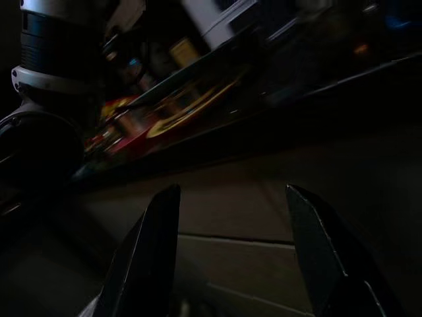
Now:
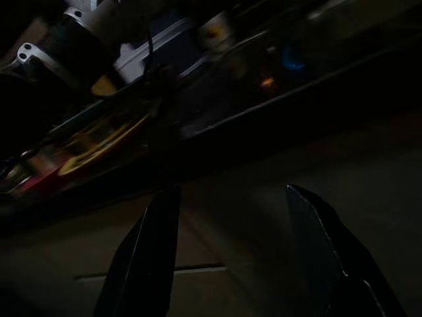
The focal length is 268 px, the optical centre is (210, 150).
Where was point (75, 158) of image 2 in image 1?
[161, 122]
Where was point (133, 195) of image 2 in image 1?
[214, 162]
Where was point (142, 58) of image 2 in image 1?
[230, 20]
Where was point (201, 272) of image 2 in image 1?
[276, 249]
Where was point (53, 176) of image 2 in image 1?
[141, 138]
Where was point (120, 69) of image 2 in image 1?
[206, 34]
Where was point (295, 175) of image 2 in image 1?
[416, 154]
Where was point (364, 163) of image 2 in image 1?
out of view
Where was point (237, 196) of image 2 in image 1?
[329, 173]
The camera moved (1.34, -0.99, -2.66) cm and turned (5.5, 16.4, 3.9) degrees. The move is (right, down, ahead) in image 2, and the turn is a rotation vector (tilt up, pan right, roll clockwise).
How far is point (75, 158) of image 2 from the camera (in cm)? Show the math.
In image 1: (161, 122)
Lens distortion: small
With the camera's turn undone = (161, 122) rotated by (-5.5, -16.4, -3.9) degrees = (74, 153)
Shift in y = 153 - 158 = -5 px, too small to triangulate
Estimated depth ≈ 50.0 cm
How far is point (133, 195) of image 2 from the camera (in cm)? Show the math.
In image 1: (214, 162)
Lens distortion: small
With the camera's turn undone = (214, 162) rotated by (-5.5, -16.4, -3.9) degrees = (137, 191)
Shift in x = 137 - 133 = 4 px, too small to triangulate
Estimated depth ≈ 42.2 cm
